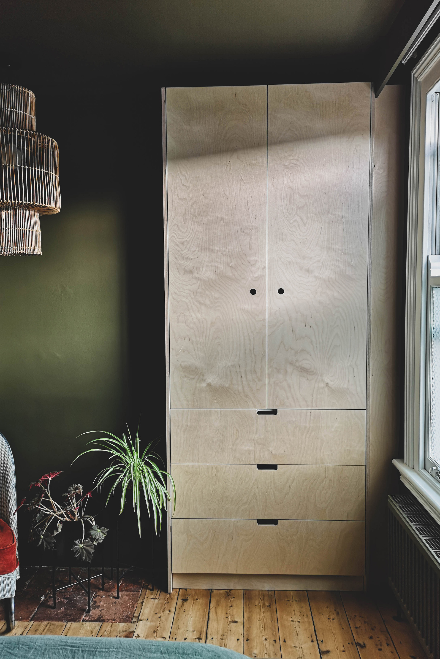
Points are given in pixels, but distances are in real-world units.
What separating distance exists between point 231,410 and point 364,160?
1361mm

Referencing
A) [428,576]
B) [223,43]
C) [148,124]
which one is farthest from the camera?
[148,124]

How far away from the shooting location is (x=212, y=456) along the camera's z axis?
225 cm

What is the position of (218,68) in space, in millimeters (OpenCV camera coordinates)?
(-10, -1349, 2320)

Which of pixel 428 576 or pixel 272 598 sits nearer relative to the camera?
pixel 428 576

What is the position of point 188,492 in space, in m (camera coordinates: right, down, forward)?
(-0.16, 0.83, 2.27)

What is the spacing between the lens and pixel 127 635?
1.98 meters

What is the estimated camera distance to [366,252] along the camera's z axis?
2.16 meters

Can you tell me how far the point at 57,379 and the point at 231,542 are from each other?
130 cm

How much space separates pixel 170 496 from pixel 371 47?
2.39 m

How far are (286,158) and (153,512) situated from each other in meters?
1.96

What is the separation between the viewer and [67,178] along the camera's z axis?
2.50 meters

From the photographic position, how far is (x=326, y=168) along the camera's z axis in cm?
214

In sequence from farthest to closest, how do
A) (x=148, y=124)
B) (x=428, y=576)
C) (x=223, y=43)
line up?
(x=148, y=124), (x=223, y=43), (x=428, y=576)

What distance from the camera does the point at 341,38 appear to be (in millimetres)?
2055

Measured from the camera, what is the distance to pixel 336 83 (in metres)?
2.13

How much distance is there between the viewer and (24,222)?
1.82 metres

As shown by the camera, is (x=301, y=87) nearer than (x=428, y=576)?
No

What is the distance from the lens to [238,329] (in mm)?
2209

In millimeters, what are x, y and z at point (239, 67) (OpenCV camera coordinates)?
(102, -1349, 2312)

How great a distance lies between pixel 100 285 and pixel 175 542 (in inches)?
56.1

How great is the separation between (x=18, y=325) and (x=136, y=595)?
1.59 meters

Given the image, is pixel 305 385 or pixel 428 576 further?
pixel 305 385
